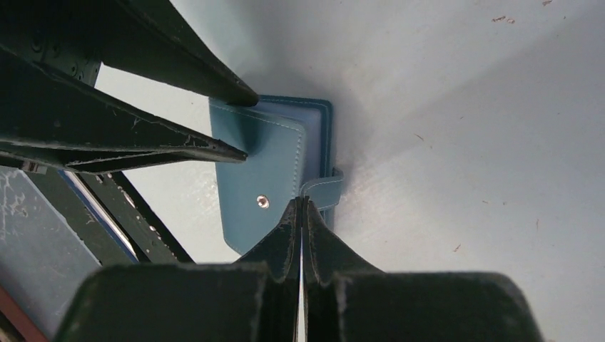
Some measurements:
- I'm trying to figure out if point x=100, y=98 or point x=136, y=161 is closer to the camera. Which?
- point x=100, y=98
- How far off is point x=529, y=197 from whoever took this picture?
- roughly 15 cm
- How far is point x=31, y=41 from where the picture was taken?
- roughly 10 cm
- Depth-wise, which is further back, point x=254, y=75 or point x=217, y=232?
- point x=217, y=232
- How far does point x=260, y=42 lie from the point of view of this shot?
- roughly 18 cm
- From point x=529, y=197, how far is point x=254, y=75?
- roughly 16 cm
